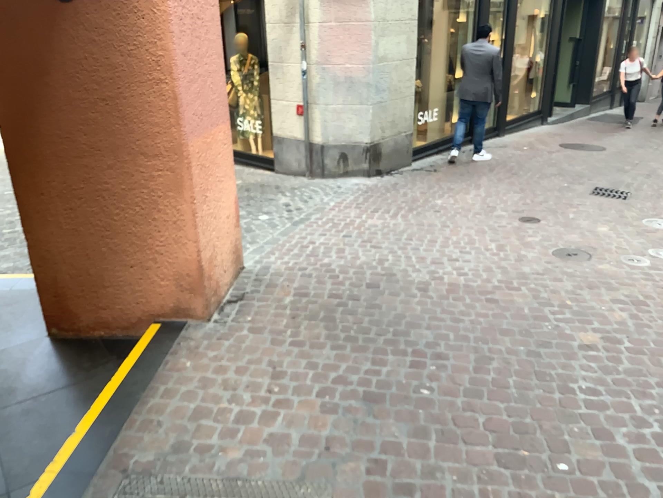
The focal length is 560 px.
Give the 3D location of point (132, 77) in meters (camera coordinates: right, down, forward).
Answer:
(-0.94, -0.83, 2.72)

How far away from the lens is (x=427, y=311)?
3334mm

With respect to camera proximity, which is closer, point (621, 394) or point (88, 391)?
point (621, 394)

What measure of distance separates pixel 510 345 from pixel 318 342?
1.01 m

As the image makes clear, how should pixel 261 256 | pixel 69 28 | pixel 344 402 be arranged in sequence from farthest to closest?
pixel 261 256
pixel 69 28
pixel 344 402

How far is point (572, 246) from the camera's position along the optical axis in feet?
14.6

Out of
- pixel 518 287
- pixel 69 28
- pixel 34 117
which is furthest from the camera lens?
pixel 518 287

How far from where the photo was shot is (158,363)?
2.73 metres

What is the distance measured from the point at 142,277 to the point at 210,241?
430 mm

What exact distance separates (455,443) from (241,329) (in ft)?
4.49

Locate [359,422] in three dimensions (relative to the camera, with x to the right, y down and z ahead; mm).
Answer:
(142, 720, 2326)

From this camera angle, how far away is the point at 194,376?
8.65 feet

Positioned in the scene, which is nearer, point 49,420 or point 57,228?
point 49,420

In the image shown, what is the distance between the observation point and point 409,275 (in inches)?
153

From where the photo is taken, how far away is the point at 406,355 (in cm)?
284

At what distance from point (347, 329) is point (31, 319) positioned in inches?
79.2

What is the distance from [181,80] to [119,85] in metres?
0.30

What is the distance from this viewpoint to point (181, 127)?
281 centimetres

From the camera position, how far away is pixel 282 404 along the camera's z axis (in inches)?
96.1

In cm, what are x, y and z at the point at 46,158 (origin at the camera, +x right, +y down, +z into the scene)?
(-145, -47, 291)

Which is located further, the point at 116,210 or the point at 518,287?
the point at 518,287

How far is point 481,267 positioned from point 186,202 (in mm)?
2179

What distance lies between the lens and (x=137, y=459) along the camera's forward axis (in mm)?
2109
